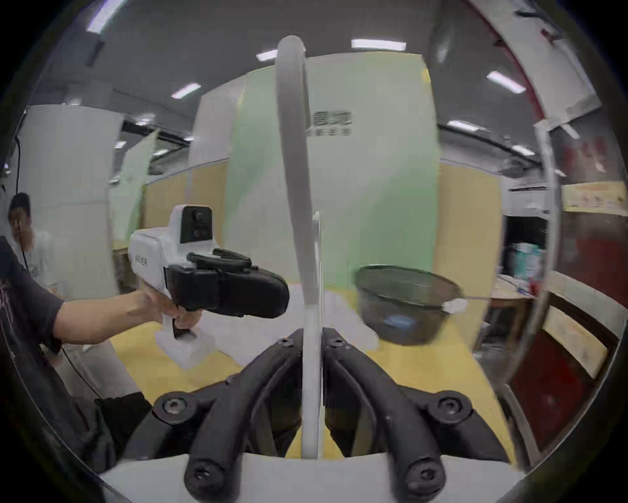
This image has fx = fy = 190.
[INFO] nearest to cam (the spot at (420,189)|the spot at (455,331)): The spot at (455,331)
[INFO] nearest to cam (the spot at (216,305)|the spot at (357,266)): The spot at (216,305)
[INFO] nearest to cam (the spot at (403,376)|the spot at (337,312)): The spot at (403,376)
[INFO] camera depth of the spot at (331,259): 0.848 m
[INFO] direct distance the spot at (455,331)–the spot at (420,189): 0.580 m
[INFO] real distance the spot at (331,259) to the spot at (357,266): 0.127 m
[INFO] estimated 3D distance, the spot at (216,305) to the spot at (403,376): 0.409 m
